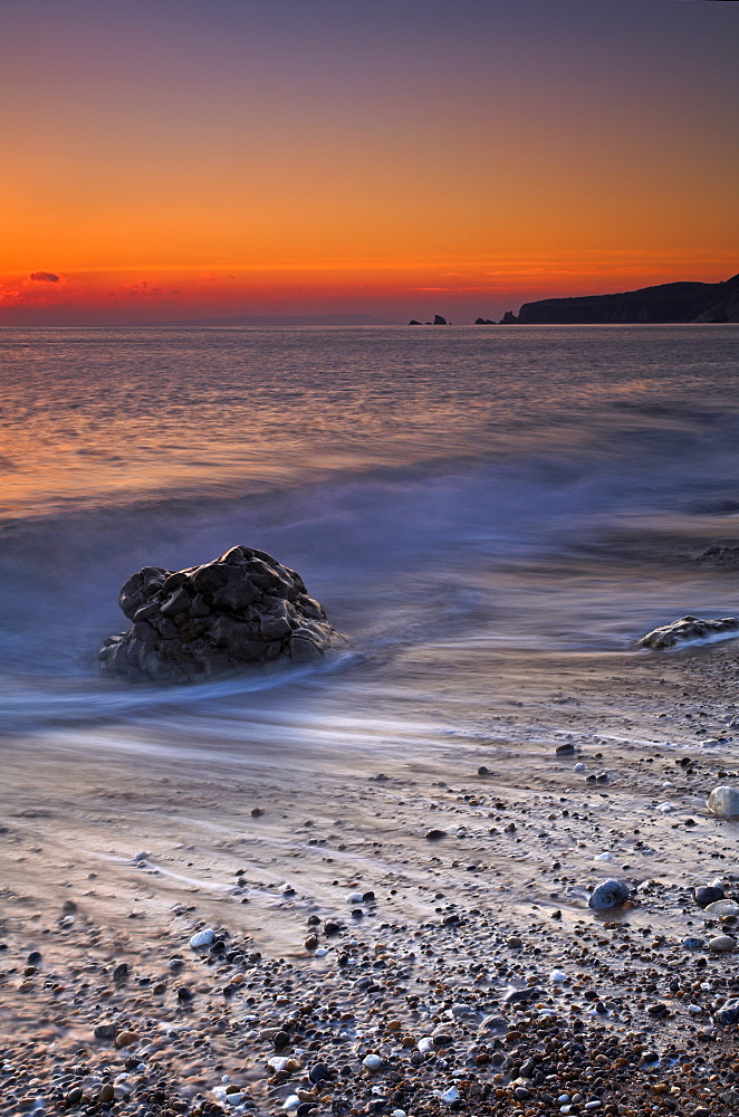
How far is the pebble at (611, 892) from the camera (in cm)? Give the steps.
Endpoints: (590, 896), (629, 896)
True size ≈ 12.5 cm
Size in the image = 629 - 590 = 39 px
Focal length ≈ 920 px
Depth = focal length · true size / size in the image = 920 · 12.5 / 39 = 294.9 cm
